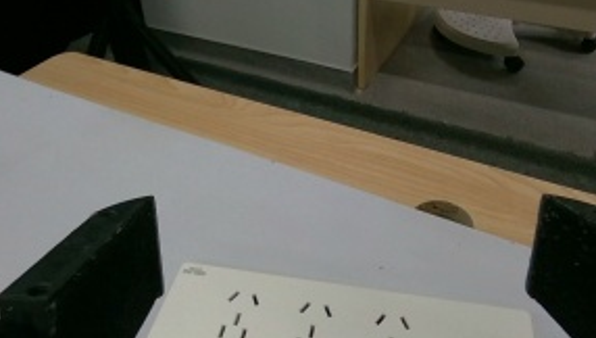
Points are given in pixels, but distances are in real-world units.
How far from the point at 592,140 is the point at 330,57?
0.86 metres

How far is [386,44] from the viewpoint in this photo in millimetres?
1700

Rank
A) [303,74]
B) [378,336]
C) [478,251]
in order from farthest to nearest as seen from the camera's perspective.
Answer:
[303,74], [478,251], [378,336]

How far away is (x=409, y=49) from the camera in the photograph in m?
1.82

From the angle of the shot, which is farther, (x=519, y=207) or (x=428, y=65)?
(x=428, y=65)

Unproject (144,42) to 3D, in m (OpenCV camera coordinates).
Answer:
(-0.489, -0.402, 1.471)

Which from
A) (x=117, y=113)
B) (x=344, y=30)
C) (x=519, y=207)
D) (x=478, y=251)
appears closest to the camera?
(x=478, y=251)

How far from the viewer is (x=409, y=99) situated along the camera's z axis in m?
1.56

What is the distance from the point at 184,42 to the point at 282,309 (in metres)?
1.75

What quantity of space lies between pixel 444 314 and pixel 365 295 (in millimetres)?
46

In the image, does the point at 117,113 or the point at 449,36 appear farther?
the point at 449,36

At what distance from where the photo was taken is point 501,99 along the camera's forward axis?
1524 millimetres

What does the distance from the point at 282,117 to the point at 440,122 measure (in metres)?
1.09

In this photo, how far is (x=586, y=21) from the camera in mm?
1169

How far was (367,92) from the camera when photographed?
160.6 cm

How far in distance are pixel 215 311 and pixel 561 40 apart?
1.98 metres

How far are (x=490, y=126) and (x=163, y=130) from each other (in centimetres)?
122.8

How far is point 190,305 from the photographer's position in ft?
0.88

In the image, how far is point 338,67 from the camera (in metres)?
1.59

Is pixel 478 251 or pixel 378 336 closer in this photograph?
pixel 378 336

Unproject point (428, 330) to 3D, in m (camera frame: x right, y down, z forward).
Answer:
(0.072, 0.090, 0.246)

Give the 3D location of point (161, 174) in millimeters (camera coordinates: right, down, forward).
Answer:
(-119, 5, 398)

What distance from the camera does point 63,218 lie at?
0.37 metres
